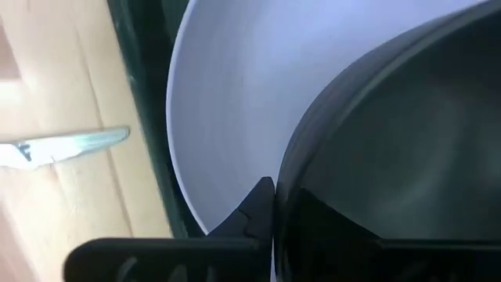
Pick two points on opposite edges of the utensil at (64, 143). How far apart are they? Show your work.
True size: about 1.7 cm
Edge pixels: (63, 135), (66, 159)
Size in the image = sqrt((66 - 63)^2 + (159 - 135)^2) = 24 px
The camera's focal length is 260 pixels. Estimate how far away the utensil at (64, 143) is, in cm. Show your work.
Depth = focal length * true size / size in the image = 260 * 1.7 / 24 = 18.4 cm
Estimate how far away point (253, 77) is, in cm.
14.8
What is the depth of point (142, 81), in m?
0.153
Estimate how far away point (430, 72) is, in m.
0.111
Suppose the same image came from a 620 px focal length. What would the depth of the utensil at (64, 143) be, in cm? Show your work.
Depth = focal length * true size / size in the image = 620 * 1.7 / 24 = 43.9 cm
